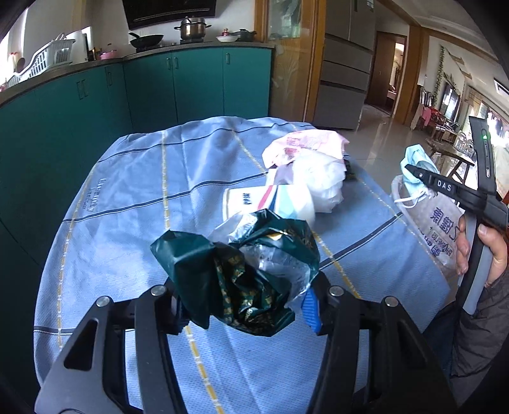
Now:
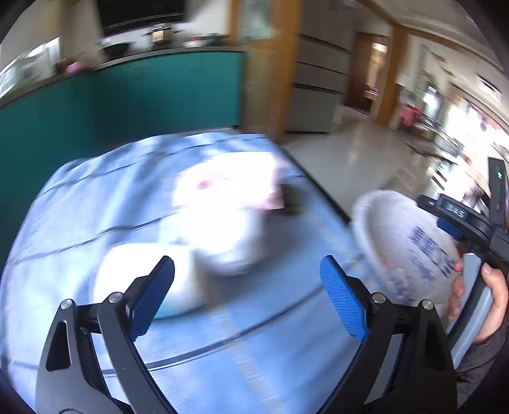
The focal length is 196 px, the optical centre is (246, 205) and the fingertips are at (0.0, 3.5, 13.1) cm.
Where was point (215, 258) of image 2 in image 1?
[320, 194]
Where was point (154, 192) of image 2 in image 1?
[238, 158]
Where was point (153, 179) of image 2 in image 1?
[233, 148]
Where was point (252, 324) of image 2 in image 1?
[342, 249]
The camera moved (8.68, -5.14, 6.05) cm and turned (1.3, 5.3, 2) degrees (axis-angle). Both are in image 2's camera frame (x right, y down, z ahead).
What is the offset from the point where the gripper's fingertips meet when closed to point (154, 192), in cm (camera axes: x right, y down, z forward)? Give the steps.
Match in image 1: (238, 158)
Lens distortion: too large to triangulate
Depth by eye: about 26.3 cm
Right of the camera: about -13.5 cm
Down from the camera: about -1.9 cm
Offset = (right, down, depth) - fingertips = (-13.5, -1.9, 26.3) - (0.0, 3.5, 13.1) = (-13.5, -5.4, 13.2) cm
Between the fingers? no
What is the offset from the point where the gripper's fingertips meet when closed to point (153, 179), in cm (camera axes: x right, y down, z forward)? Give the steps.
Match in image 1: (233, 148)
Lens distortion: too large to triangulate
Depth by eye: about 28.3 cm
Right of the camera: about -14.7 cm
Down from the camera: about -4.1 cm
Offset = (right, down, depth) - fingertips = (-14.7, -4.1, 28.3) - (0.0, 3.5, 13.1) = (-14.7, -7.6, 15.2) cm
Between the fingers? no
